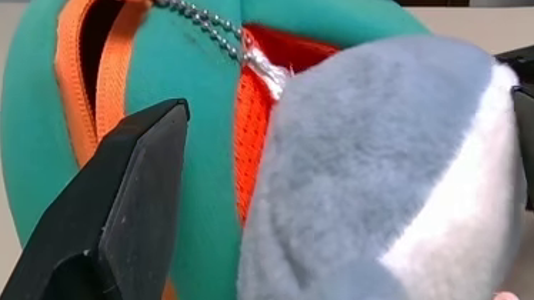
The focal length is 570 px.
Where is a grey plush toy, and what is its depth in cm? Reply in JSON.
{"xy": [389, 199], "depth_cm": 10.5}
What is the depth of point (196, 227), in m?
0.147
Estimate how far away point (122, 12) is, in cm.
17.0
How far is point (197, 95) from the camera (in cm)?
15.4
